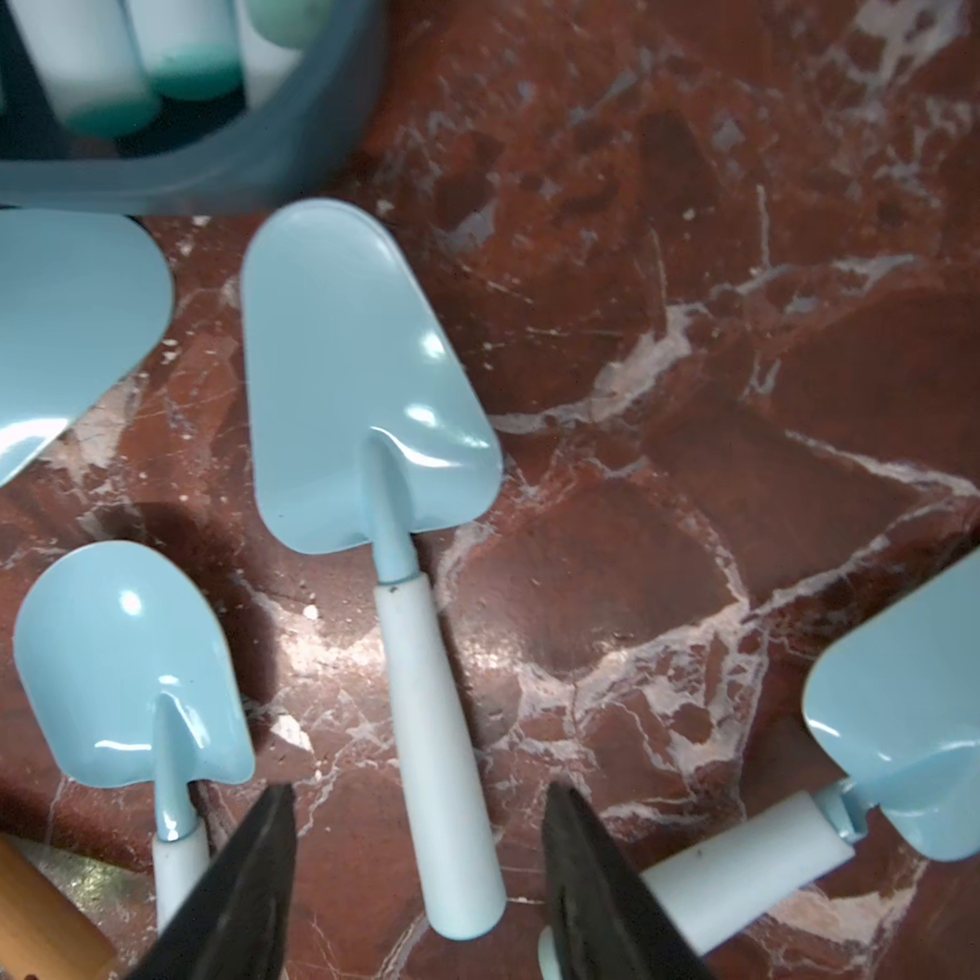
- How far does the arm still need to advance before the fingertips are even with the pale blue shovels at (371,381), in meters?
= 0.093
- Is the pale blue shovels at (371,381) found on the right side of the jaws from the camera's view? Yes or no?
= no
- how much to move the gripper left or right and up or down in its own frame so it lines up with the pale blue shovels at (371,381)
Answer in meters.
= left: 0.015, up: 0.043
